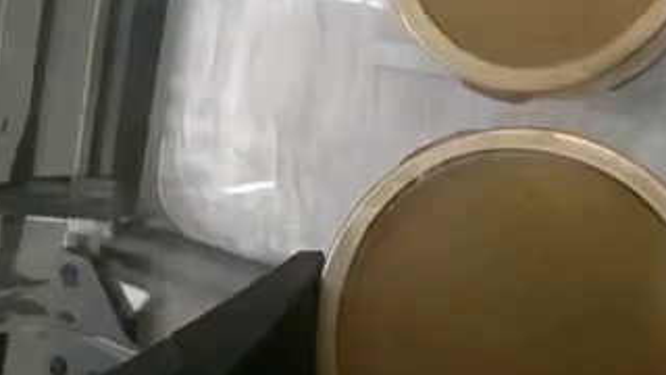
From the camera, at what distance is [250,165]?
293 mm

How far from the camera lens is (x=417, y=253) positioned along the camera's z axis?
0.305 ft

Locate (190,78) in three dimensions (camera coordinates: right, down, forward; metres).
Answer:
(-0.060, -0.047, 0.304)

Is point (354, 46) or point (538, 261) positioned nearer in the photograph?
point (538, 261)

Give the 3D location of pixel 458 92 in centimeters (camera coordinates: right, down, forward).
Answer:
(4.7, -3.5, 24.4)

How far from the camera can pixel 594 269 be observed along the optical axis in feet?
0.280

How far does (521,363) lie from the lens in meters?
0.087

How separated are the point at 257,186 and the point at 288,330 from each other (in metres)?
0.206

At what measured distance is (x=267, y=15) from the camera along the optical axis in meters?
0.281

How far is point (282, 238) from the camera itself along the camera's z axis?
289 mm

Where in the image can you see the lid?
[517,328]

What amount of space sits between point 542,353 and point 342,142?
0.190 m

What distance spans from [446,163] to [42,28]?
0.302 meters

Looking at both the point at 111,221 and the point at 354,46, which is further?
the point at 111,221

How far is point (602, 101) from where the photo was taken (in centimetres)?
21.8

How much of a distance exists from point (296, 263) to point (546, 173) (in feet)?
0.130

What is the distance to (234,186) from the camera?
0.980 feet

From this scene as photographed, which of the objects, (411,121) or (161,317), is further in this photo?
(161,317)
